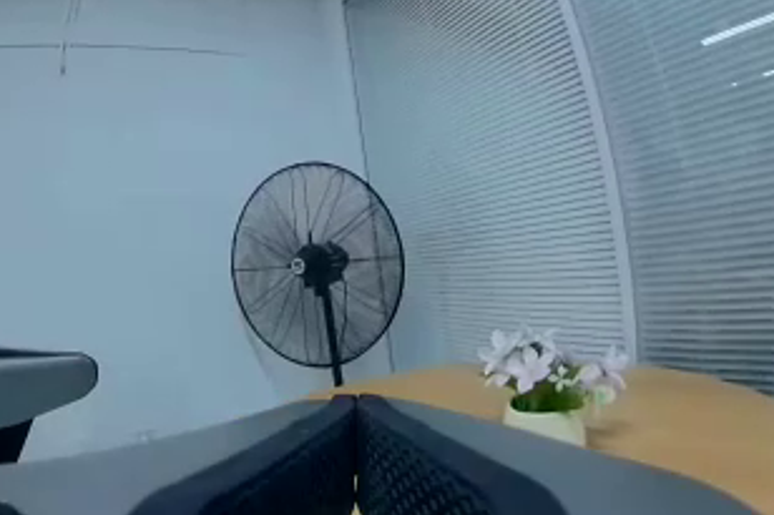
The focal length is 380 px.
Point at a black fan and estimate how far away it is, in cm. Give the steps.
Position in the image: (317, 254)
Opposite edges: (247, 205), (388, 326)
Apparent size = √((388 − 247)² + (326 − 205)²) = 186 px
Real size ≈ 71.1 cm
Depth = focal length × real size ÷ apparent size = 380 × 71.1 ÷ 186 = 145.3 cm
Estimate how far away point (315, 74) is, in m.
1.965
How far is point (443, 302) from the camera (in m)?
1.374
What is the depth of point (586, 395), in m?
0.421
